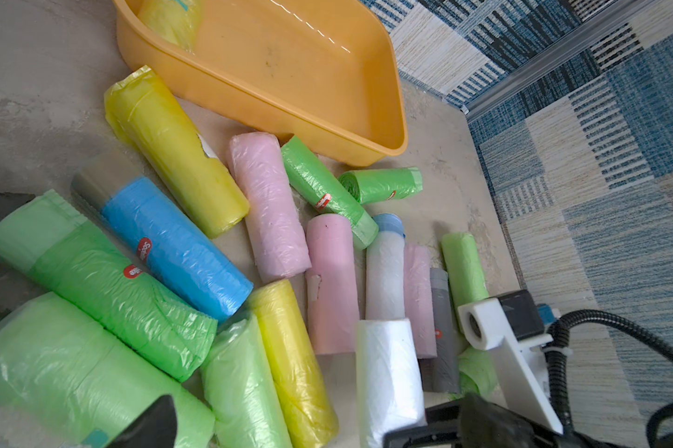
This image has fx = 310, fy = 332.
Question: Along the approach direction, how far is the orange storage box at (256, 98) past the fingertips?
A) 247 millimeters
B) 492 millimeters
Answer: A)

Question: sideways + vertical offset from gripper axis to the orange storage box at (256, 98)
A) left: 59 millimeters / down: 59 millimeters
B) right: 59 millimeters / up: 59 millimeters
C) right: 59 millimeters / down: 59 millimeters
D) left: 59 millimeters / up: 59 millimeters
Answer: D)

